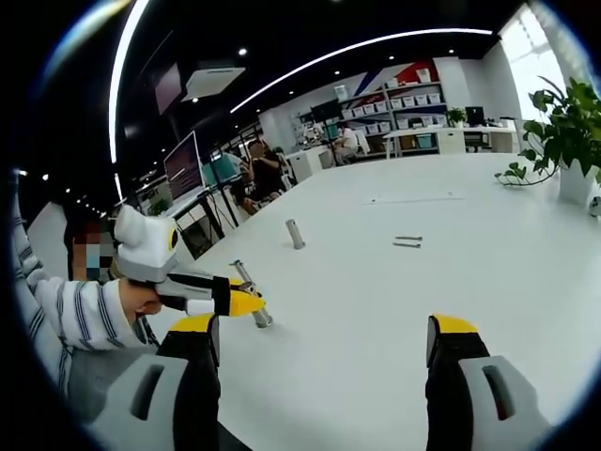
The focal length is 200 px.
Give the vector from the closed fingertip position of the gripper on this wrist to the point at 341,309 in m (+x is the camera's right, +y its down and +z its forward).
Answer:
(0.033, 0.046, 0.126)

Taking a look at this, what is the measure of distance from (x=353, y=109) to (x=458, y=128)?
3.172m

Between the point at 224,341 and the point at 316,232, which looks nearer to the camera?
the point at 224,341

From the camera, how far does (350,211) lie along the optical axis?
1.716 feet

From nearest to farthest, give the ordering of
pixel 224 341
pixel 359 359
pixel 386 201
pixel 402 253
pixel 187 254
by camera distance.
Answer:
pixel 359 359, pixel 224 341, pixel 402 253, pixel 386 201, pixel 187 254

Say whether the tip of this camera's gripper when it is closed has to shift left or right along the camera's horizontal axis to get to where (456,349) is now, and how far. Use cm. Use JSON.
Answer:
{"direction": "right", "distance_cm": 8.3}

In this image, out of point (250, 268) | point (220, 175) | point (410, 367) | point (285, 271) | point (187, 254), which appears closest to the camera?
point (410, 367)

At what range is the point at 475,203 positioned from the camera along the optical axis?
13.94 inches

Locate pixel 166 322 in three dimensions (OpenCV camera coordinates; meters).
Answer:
(-0.323, 0.203, 0.311)

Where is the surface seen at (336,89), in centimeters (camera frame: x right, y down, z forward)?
(61.7, -380.8, 441.0)

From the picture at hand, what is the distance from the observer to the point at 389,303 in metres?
0.233

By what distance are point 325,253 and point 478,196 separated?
0.419m

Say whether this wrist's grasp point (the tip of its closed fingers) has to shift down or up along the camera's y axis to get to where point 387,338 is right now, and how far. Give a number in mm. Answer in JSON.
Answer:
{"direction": "down", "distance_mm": 61}

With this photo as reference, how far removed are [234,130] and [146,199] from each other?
169.73 inches

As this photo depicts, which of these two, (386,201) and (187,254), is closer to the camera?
(386,201)

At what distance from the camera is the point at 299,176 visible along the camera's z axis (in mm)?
3591

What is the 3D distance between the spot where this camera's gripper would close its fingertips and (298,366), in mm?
118

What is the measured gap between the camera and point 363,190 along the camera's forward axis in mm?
647

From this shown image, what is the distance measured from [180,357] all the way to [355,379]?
6.45 inches

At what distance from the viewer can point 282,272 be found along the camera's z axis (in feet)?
1.216

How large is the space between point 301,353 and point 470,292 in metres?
0.228

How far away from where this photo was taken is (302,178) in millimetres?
3590

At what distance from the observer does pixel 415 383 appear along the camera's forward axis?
0.423 ft

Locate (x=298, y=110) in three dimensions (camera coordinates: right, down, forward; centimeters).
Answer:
(-47.4, -359.4, 520.2)

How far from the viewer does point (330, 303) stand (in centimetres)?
26.9

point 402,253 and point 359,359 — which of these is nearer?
point 359,359

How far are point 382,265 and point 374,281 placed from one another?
37 millimetres
